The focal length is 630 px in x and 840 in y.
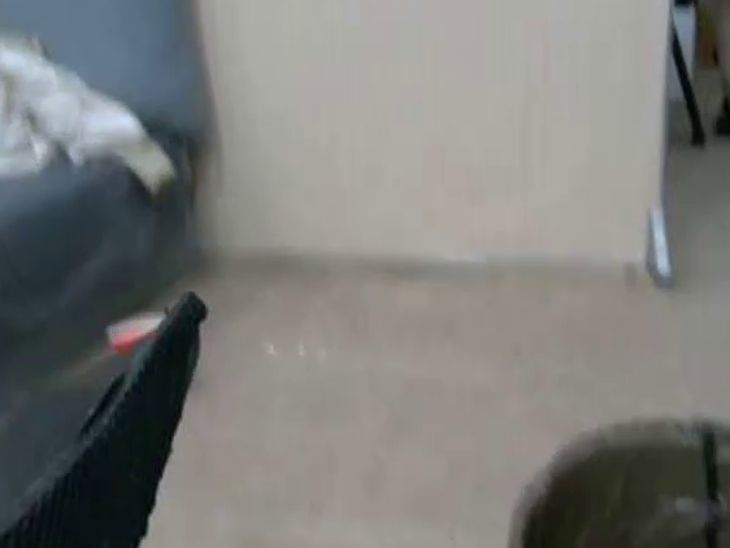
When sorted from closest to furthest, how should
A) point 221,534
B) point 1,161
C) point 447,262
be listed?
point 221,534, point 1,161, point 447,262

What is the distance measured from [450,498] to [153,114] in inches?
40.38

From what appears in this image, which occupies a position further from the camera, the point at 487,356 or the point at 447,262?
the point at 447,262

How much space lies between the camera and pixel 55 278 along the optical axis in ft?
4.105

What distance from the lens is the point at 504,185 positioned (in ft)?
4.920

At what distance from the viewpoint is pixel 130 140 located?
145.4cm

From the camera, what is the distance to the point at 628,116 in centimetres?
138.4

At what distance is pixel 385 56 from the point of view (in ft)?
4.940

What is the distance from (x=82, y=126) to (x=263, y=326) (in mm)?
495

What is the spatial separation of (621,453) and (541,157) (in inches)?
40.02

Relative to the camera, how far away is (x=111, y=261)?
4.525 feet

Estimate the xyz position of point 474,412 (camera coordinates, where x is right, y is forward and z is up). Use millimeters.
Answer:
(188, 1054, -177)

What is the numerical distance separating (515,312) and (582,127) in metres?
0.369

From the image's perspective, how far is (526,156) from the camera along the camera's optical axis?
147.1 centimetres

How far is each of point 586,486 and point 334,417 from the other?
621mm

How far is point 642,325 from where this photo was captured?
1.226 metres

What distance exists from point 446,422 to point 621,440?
0.536 meters

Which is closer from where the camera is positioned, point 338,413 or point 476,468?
point 476,468

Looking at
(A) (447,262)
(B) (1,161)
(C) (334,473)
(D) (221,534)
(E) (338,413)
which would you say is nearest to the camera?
(D) (221,534)

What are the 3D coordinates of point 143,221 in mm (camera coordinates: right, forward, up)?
(-485, 1456, 84)

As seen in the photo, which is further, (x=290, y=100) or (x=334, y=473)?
(x=290, y=100)

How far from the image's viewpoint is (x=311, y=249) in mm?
1683

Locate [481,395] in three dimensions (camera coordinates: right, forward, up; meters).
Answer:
(0.206, 1.095, -0.162)
